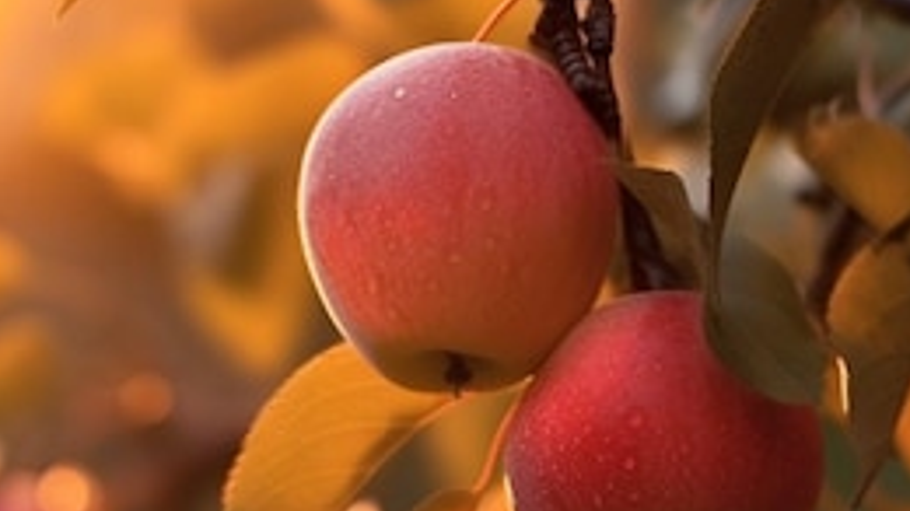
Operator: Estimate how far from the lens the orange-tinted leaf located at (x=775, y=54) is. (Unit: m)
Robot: Roughly 0.758 meters.
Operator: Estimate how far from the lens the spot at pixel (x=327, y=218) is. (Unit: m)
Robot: Roughly 0.789 meters.
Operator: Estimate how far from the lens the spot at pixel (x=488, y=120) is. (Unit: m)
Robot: Roughly 0.772 meters.
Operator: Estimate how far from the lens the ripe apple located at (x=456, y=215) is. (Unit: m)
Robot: Roughly 0.766 meters.
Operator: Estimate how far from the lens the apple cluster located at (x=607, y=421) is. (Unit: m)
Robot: Roughly 0.772 meters.
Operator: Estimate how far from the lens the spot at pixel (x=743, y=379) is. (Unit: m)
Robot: Roughly 0.766 meters.
